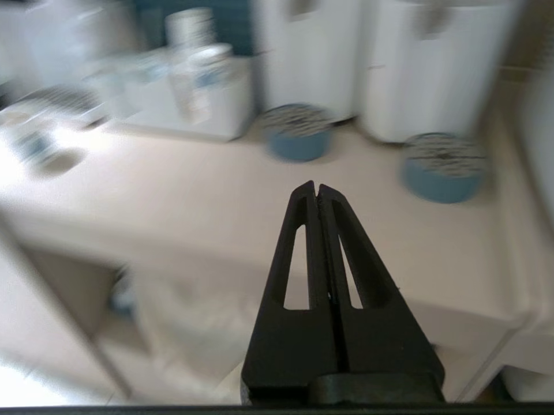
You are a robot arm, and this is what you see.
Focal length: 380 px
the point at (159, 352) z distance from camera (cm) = 88.5
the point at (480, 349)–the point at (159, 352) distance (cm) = 69.8
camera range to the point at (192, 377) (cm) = 87.7
